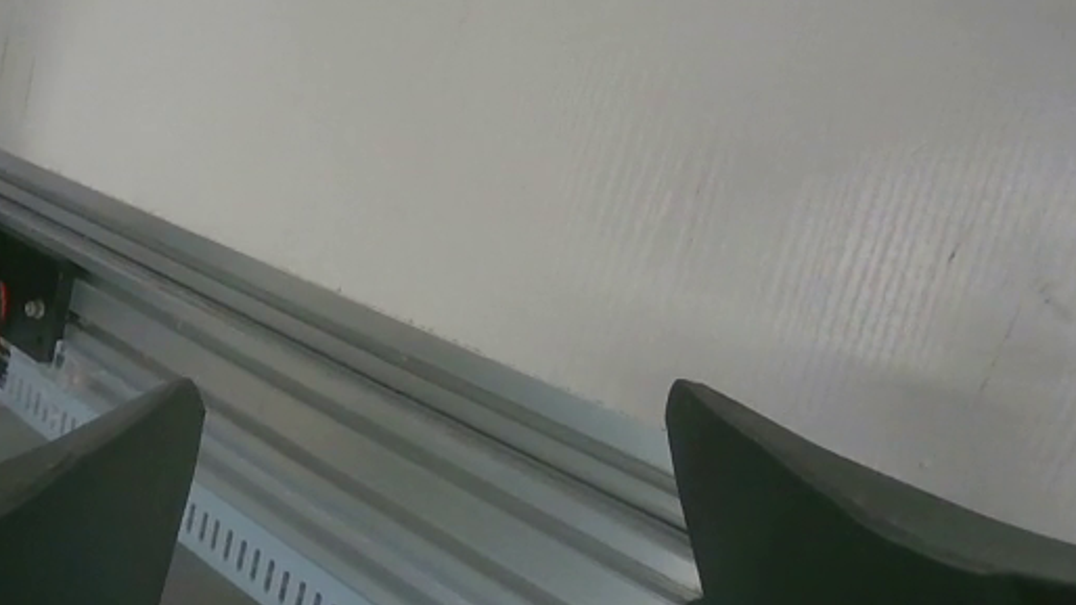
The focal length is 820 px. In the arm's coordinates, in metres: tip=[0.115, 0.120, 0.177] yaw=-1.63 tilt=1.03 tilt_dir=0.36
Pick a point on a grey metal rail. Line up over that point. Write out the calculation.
Grey metal rail: at (392, 438)
Where the gripper would land: (703, 356)
Error right in the image ~ -0.142 m
Error up in the image ~ -0.041 m
Image right, in the arm's axes = (cos(yaw), sin(yaw)) = (cos(-1.63), sin(-1.63)) = (-0.059, -0.998)
Image up, in the arm's axes = (-sin(yaw), cos(yaw)) = (0.998, -0.059)
Move = error right * image right + error up * image up = -0.142 * (-0.059, -0.998) + (-0.041) * (0.998, -0.059) = (-0.033, 0.144) m
Goal = tip + move = (0.115, 0.120) + (-0.033, 0.144) = (0.082, 0.264) m
Distance to move = sqrt((-0.033)**2 + 0.144**2) = 0.148 m
Already lined up (within 0.02 m)? 0.148 >= 0.02, so no
